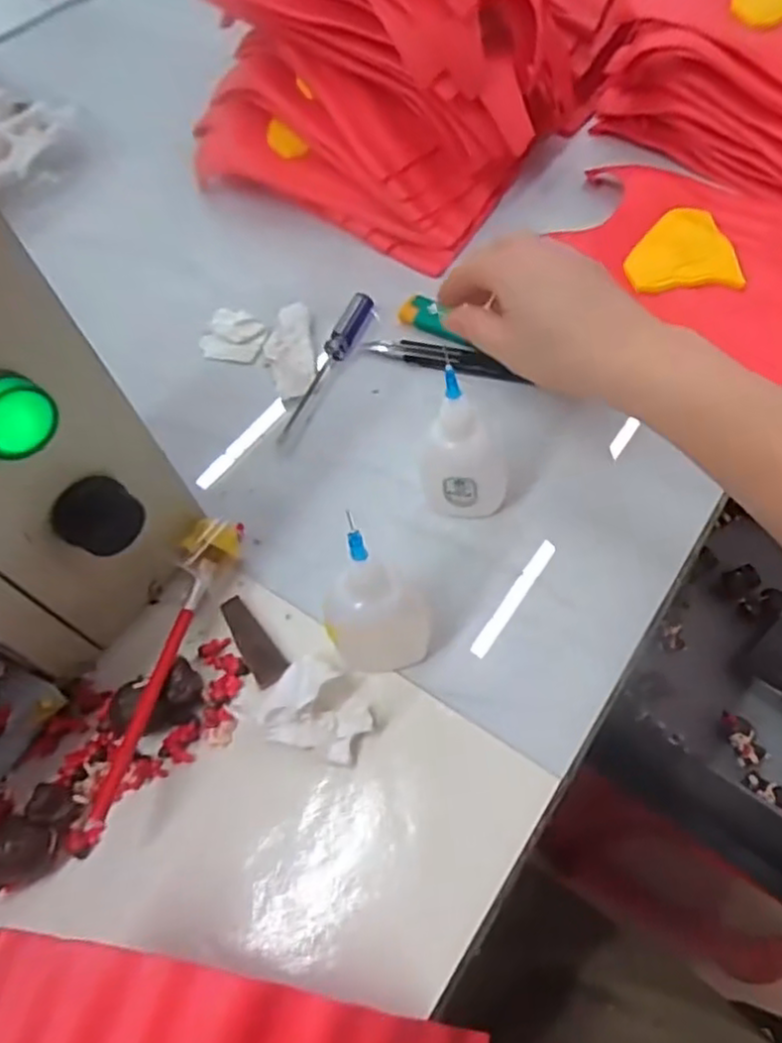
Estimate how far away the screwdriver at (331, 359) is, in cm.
42.8
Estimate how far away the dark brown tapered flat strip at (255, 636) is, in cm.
33.7
